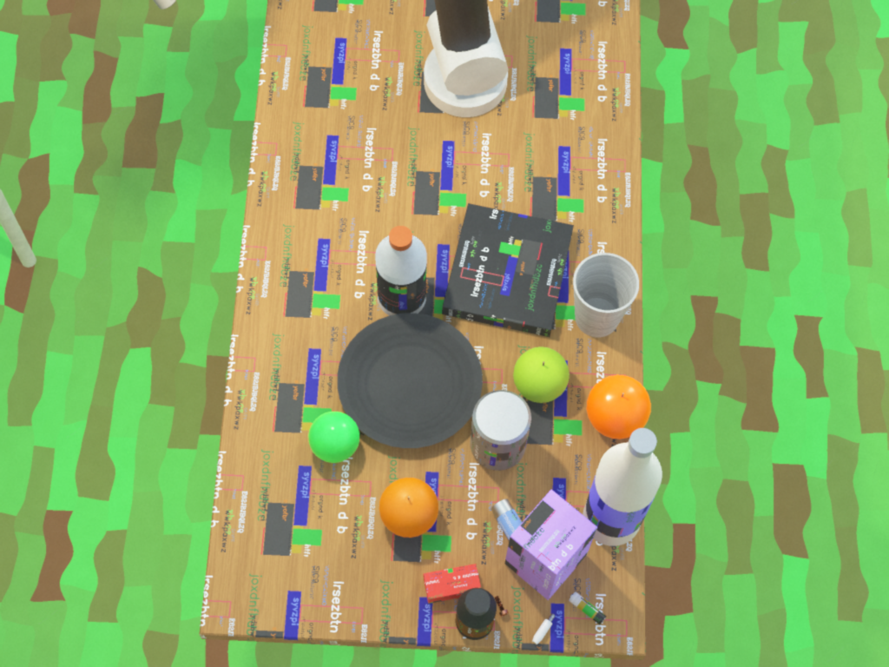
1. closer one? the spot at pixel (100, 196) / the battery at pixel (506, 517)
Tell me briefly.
The battery at pixel (506, 517).
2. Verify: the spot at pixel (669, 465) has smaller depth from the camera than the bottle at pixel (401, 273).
No.
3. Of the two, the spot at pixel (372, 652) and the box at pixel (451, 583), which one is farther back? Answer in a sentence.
It would be the spot at pixel (372, 652).
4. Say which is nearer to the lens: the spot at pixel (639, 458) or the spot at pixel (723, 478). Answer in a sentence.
Pretty sure it's the spot at pixel (639, 458).
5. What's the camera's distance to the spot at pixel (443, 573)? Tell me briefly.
Roughly 1.95 metres from the viewpoint.
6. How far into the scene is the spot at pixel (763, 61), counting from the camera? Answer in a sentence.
The spot at pixel (763, 61) sits about 3.17 metres away.
